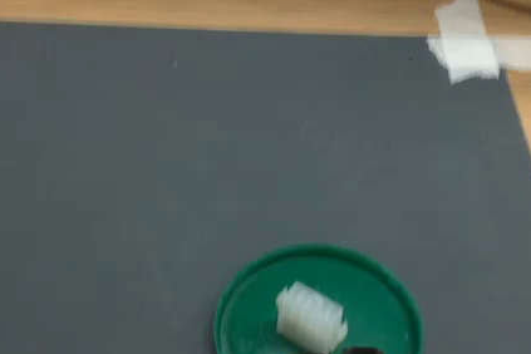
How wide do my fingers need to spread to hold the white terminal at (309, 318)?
0.023 meters wide.
